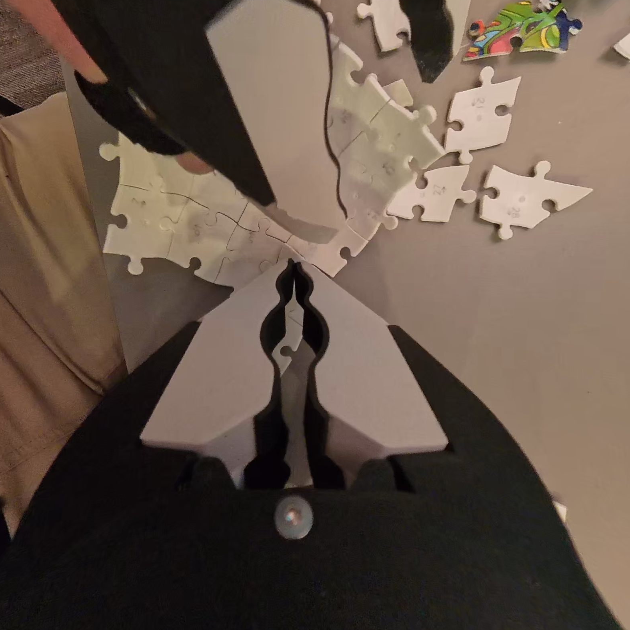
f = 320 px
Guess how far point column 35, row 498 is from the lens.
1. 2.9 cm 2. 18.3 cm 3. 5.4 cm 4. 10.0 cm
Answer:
3
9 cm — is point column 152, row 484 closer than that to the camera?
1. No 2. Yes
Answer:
2
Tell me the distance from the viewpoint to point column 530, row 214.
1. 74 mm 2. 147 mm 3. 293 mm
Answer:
2
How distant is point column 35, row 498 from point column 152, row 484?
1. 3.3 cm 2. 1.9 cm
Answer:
2
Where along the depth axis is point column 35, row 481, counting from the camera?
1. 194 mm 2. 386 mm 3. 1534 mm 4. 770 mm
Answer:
1
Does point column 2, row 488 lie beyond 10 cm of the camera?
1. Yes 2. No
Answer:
1
